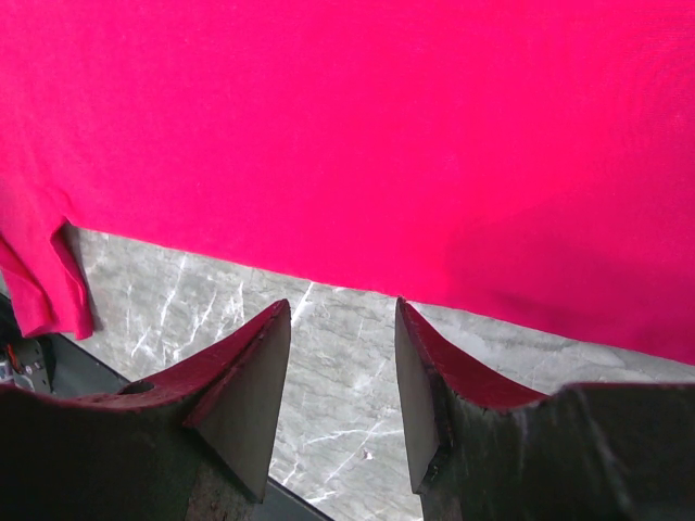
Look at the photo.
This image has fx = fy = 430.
The point at column 505, row 161 has a depth from the camera of 15.4 centimeters.
Comparing how far the point at column 415, row 326 and the point at column 522, row 352 are from the camera, the farther is the point at column 522, row 352.
The Euclidean distance from the point at column 515, row 237 to the point at column 570, row 81 measures 5.6 centimeters.
From the lens, the point at column 495, row 97 is about 14.9 centimeters away.
Straight-line distance, the point at column 610, row 189 to the point at column 415, row 326: 8.4 centimeters.
The point at column 515, row 237 sits 16.1 centimeters from the camera.
Straight-line distance, the point at column 495, row 97 to the point at column 522, row 352: 10.1 centimeters.
